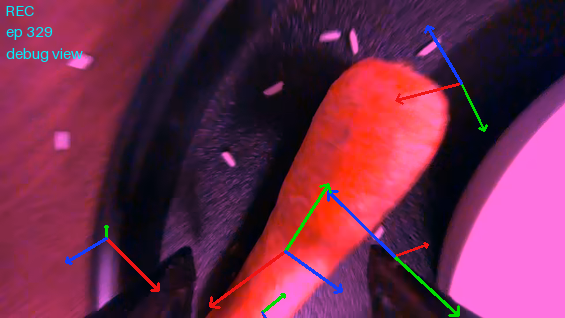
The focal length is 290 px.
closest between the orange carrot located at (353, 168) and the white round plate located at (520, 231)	orange carrot
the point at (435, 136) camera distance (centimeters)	7.0
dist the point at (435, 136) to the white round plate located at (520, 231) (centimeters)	6.8
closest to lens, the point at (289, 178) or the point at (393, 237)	point at (289, 178)
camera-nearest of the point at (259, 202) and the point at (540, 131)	point at (540, 131)
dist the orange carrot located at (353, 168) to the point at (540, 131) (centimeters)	5.2
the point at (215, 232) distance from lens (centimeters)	10.6
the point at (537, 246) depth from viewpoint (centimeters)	10.7
